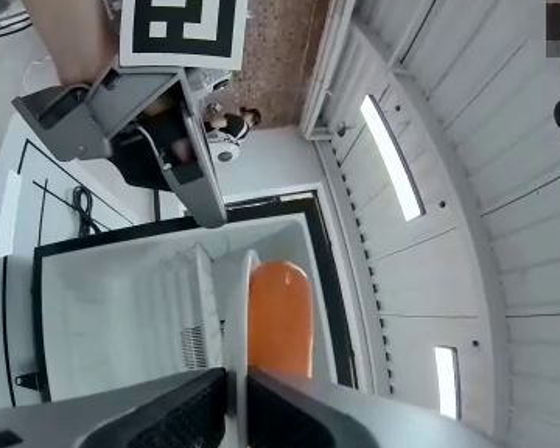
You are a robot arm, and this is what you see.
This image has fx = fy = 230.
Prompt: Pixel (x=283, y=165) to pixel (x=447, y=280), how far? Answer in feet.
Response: roughly 9.2 feet

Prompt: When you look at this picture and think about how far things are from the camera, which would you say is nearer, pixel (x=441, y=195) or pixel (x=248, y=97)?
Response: The nearer one is pixel (x=441, y=195).

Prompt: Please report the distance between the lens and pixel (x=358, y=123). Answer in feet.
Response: Pixel (x=358, y=123) sits about 9.9 feet away.

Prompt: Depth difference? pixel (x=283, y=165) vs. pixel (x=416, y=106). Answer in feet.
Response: It's 6.8 feet farther away.

